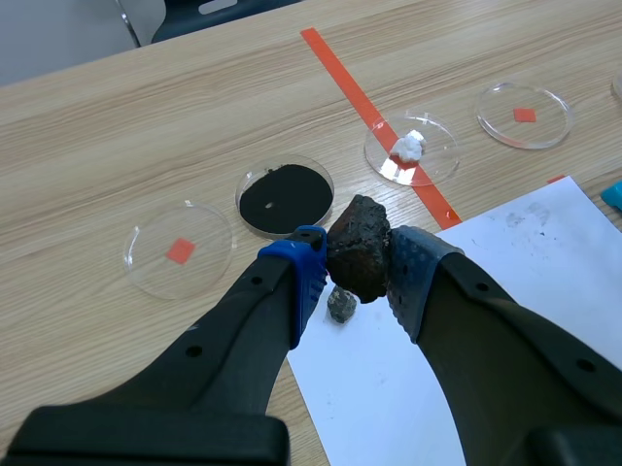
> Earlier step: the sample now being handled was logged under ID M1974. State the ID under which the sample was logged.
The sample was logged under ID M1974.
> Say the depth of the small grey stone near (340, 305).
11.0 inches
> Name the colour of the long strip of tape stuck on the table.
Orange-red
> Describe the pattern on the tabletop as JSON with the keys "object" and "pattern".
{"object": "tabletop", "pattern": "wood grain"}
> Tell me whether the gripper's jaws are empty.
No, the jaws are holding a dark, rock-like lump.
